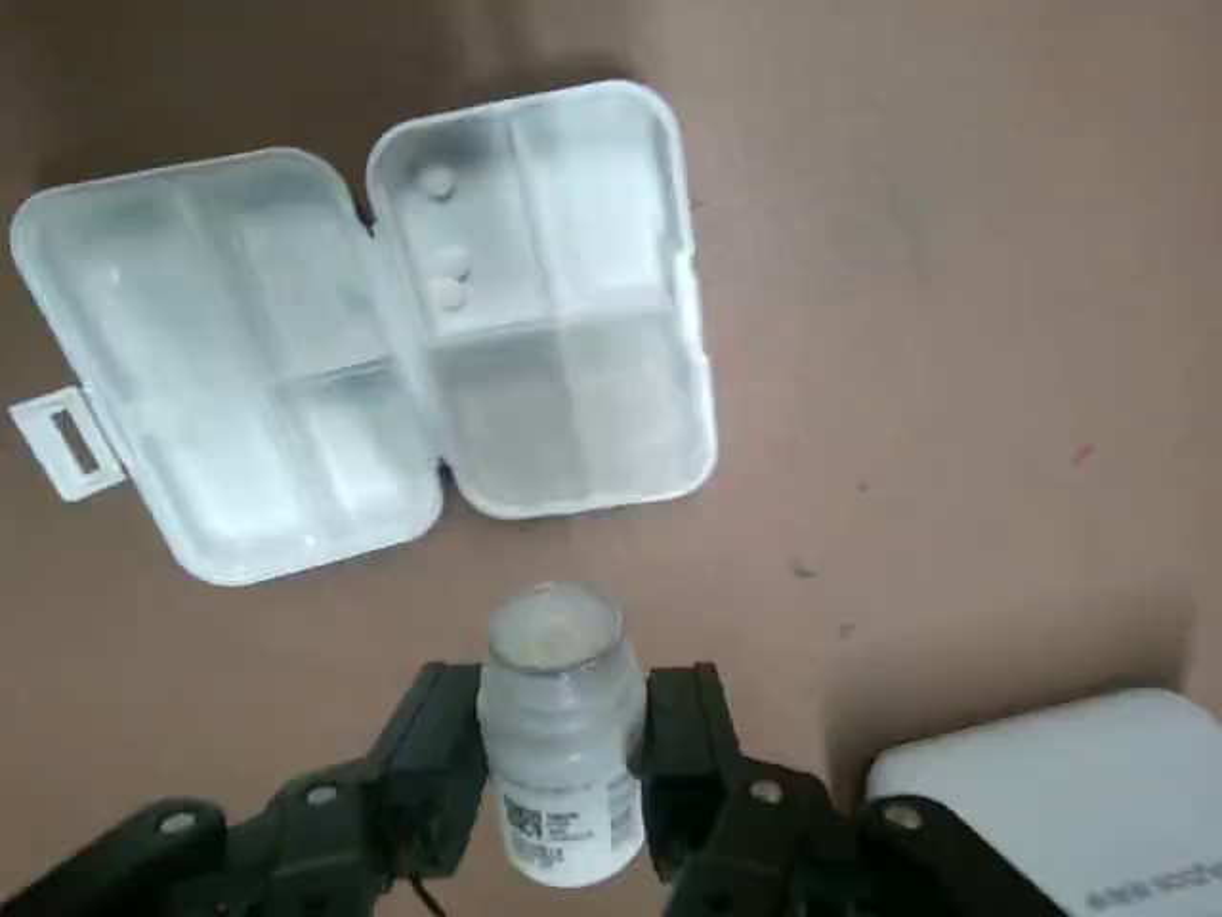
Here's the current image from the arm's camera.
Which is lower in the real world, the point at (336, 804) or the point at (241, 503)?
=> the point at (241, 503)
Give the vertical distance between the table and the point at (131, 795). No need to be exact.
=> 0 millimeters
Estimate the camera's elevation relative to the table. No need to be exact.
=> 207 millimeters
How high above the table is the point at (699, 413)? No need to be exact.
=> 25 millimeters
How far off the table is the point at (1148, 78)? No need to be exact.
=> 0 millimeters
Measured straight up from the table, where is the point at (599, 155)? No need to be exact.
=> 18 millimeters
